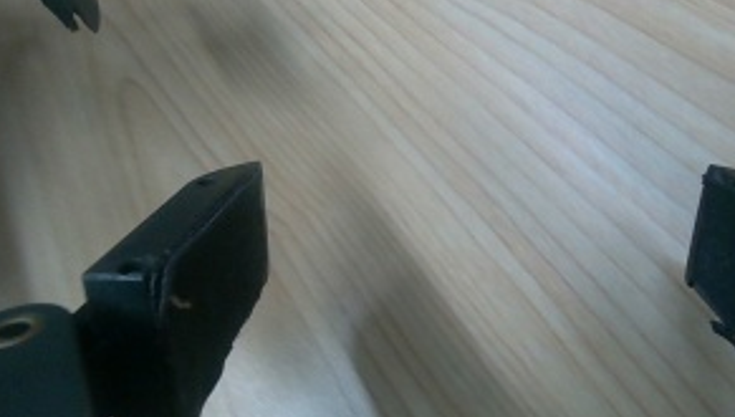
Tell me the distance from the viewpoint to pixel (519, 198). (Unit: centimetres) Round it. 12 centimetres
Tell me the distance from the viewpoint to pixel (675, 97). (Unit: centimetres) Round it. 12 centimetres
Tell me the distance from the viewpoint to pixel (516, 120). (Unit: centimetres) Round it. 13 centimetres
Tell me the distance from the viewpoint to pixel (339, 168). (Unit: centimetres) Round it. 14 centimetres
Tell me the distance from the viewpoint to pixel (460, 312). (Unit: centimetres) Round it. 12 centimetres
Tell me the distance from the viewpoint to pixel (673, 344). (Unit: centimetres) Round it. 10 centimetres
